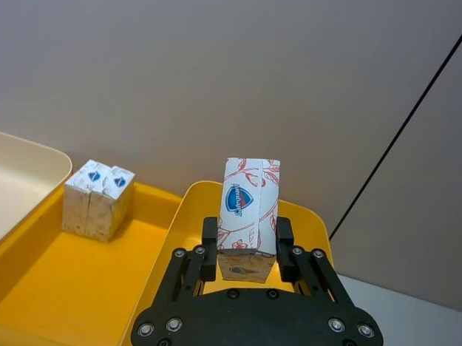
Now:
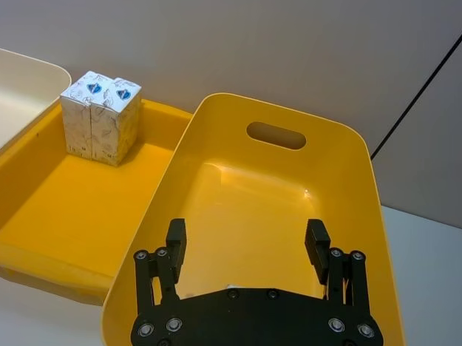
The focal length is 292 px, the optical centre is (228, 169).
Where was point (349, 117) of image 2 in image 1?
[311, 202]
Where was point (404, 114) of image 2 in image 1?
[355, 202]
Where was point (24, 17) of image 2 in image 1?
[37, 113]
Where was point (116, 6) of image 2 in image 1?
[119, 111]
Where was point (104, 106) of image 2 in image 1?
[103, 193]
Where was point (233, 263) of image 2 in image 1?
hidden
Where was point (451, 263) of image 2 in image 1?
[407, 331]
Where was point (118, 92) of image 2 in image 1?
[115, 180]
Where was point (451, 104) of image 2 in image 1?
[389, 195]
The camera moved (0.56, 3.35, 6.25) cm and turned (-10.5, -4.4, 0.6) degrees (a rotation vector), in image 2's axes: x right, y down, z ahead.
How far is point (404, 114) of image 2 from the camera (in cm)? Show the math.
In image 1: (355, 202)
Lens distortion: small
Without the rotation = (355, 202) rotated by (10.5, 4.4, -0.6) degrees = (382, 147)
Parallax in y = 147 − 114 = 33 px
Pixels from centre = 147 − 169 = -22 px
Depth = (focal length × move down − pixels from centre × move ahead) / parallax = (292 × 3.35 − (-22) × 6.25) / 33 = (978.2 − (-137.5)) / 33 = 1115.7 / 33 = 33.8 cm
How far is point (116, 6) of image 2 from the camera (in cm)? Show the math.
In image 1: (119, 111)
Lens distortion: small
Without the rotation = (119, 111) rotated by (10.5, 4.4, -0.6) degrees = (138, 56)
Parallax in y = 56 − 6 = 50 px
Pixels from centre = 56 − 169 = -113 px
Depth = (focal length × move down − pixels from centre × move ahead) / parallax = (292 × 3.35 − (-113) × 6.25) / 50 = (978.2 − (-706.25)) / 50 = 1684.45 / 50 = 33.7 cm
